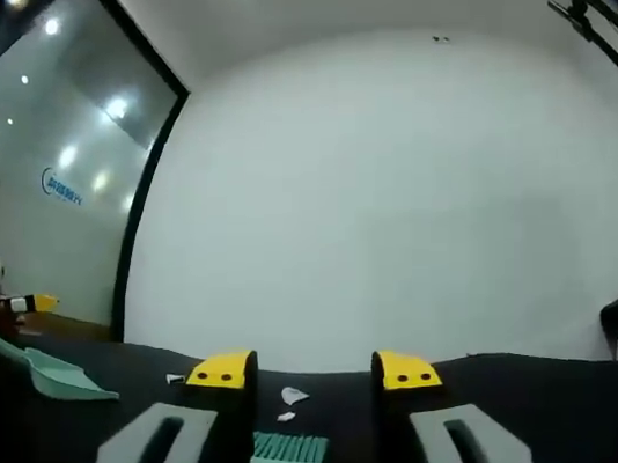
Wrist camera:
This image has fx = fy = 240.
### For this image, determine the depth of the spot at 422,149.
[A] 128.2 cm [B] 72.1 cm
B

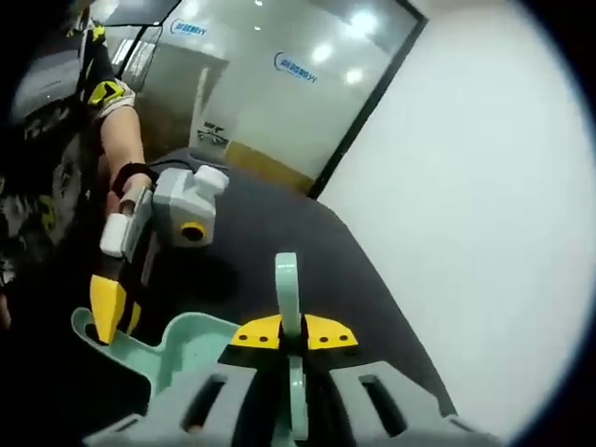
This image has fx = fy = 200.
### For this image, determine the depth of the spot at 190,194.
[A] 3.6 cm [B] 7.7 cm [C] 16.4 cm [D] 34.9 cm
C

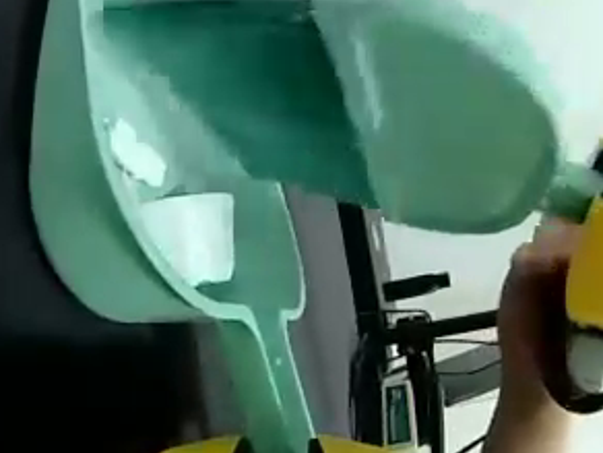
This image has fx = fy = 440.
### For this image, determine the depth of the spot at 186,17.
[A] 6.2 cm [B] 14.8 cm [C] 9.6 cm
C

